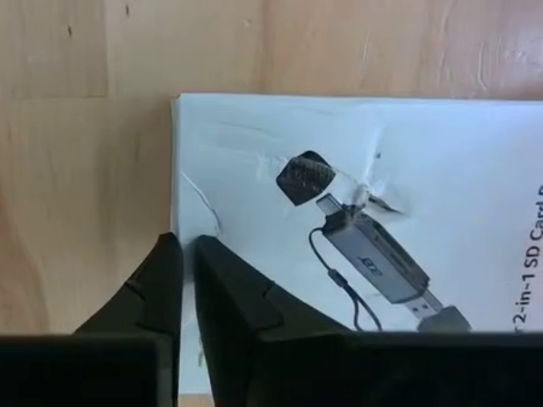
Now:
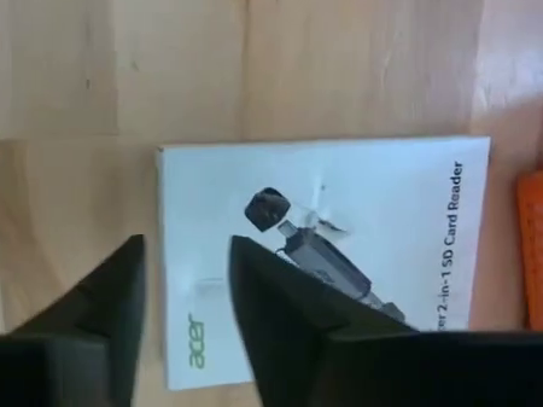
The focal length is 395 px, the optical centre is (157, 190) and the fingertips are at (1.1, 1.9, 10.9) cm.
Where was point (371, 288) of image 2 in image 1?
[428, 285]
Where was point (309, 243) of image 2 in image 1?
[354, 224]
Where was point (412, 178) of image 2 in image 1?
[494, 150]
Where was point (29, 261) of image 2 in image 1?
[2, 249]
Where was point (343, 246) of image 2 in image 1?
[396, 232]
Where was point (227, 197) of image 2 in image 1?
[255, 159]
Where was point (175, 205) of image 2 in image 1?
[191, 167]
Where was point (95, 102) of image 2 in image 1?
[80, 54]
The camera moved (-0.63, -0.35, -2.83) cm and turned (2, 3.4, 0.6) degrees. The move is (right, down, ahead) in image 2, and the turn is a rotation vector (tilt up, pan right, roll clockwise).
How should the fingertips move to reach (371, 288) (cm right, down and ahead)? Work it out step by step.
In image 1: (428, 285)
Lens distortion: small
Corrected for the turn = (428, 285) rotated by (-2, -3.4, -0.6) degrees = (398, 293)
Disparity in x = 398 - 371 = 27 px
Pixels from centre = 398 - 157 = 241 px
Depth = (focal length * move right - pixels from centre * move ahead) / disparity = (395 * (-0.63) - 241 * (-2.83)) / 27 = (-248.85 - (-682.03)) / 27 = 433.18 / 27 = 16.0 cm
Right of the camera = (x - centre x) * depth / focal length = (371 - 157) * 16.0 / 395 = 8.7 cm
Down from the camera = (y - centre y) * depth / focal length = (288 - 190) * 16.0 / 395 = 4.0 cm
From the fingertips = (right, down, depth) - fingertips = (8.7, 4.0, 16.0) - (1.1, 1.9, 10.9) = (7.6, 2.1, 5.1) cm
Would the fingertips close on that exact spot? no
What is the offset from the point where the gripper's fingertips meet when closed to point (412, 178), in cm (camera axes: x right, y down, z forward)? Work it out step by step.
In image 1: (494, 150)
Lens distortion: small
Corrected for the turn = (494, 150) rotated by (-2, -3.4, -0.6) degrees = (454, 162)
Disparity in x = 454 - 412 = 42 px
Pixels from centre = 454 - 157 = 297 px
Depth = (focal length * move right - pixels from centre * move ahead) / disparity = (395 * (-0.63) - 297 * (-2.83)) / 42 = (-248.85 - (-840.51)) / 42 = 591.66 / 42 = 14.1 cm
Right of the camera = (x - centre x) * depth / focal length = (412 - 157) * 14.1 / 395 = 9.1 cm
Down from the camera = (y - centre y) * depth / focal length = (178 - 190) * 14.1 / 395 = -0.4 cm
From the fingertips = (right, down, depth) - fingertips = (9.1, -0.4, 14.1) - (1.1, 1.9, 10.9) = (8.0, -2.3, 3.2) cm
Would the fingertips close on that exact spot? no
